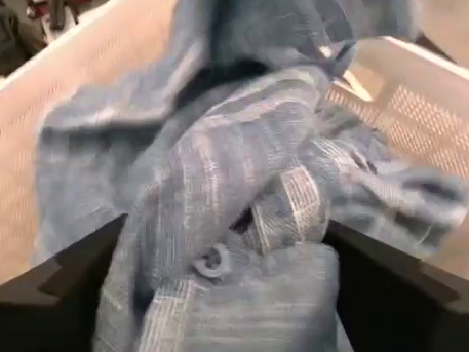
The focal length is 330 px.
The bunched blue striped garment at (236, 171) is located 1 in from the end effector's fingertips.
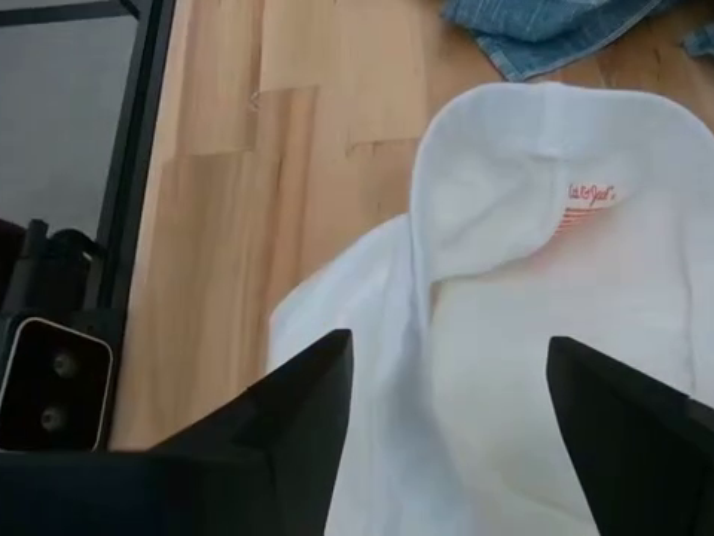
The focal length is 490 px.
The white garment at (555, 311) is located 3 in from the end effector's fingertips.
